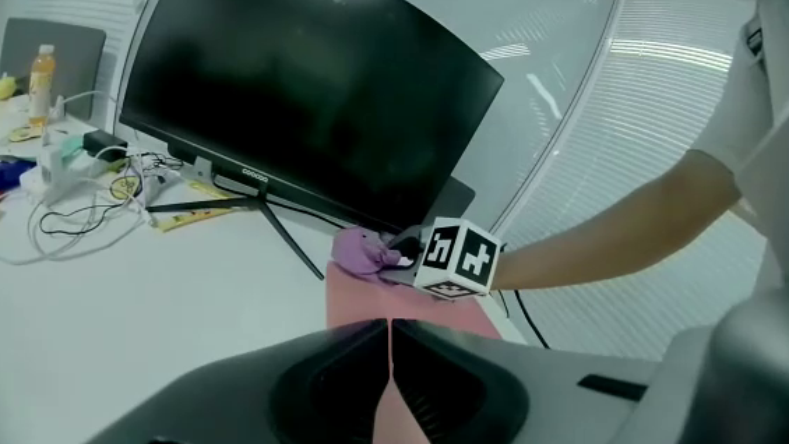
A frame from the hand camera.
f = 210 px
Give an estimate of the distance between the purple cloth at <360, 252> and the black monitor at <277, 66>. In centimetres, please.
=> Just about 31.0 cm.
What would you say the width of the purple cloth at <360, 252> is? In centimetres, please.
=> My estimate is 9.3 cm.
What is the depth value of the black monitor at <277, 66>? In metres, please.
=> 0.243 m, roughly.
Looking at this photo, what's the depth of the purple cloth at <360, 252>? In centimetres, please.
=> Roughly 33.1 cm.
